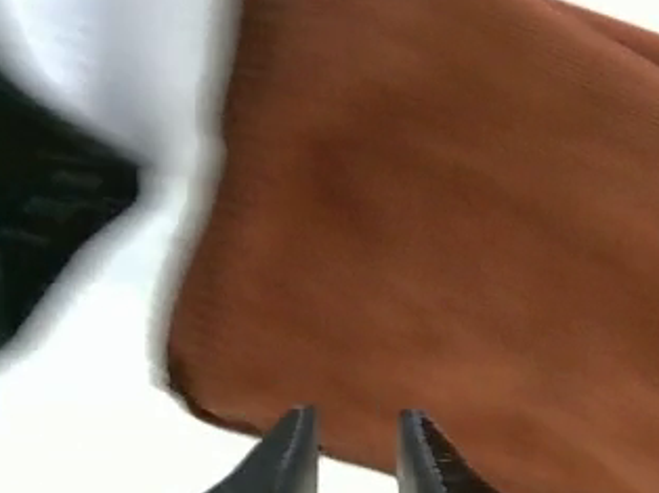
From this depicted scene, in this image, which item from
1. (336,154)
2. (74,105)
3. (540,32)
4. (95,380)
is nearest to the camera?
(540,32)

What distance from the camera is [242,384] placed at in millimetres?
255

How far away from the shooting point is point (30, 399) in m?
0.297

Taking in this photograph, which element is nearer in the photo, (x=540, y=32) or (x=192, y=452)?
(x=540, y=32)

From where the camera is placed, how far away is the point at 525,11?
21.2 cm

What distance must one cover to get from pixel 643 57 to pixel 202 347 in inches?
5.84

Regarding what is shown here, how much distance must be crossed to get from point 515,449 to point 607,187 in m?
0.086

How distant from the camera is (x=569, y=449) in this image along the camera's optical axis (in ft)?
0.814

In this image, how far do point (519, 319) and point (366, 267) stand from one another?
0.047m

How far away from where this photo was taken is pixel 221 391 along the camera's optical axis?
0.838 ft

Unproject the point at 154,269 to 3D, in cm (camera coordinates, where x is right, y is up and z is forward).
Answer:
(-5.6, -0.8, 26.8)

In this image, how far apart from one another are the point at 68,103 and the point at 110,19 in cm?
2.9

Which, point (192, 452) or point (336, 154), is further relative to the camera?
point (192, 452)

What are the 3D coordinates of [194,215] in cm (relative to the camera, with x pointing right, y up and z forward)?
(-4.1, 0.9, 25.3)

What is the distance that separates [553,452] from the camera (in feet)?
0.818

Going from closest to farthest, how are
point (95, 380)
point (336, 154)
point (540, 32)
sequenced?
point (540, 32) → point (336, 154) → point (95, 380)

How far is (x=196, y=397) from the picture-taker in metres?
0.258

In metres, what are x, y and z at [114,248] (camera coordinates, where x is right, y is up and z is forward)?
(-0.069, -0.001, 0.268)

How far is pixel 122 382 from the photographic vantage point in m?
0.285

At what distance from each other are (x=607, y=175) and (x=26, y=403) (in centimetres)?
21.3

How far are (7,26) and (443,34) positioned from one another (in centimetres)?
12.9

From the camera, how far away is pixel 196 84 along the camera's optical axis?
9.65 inches
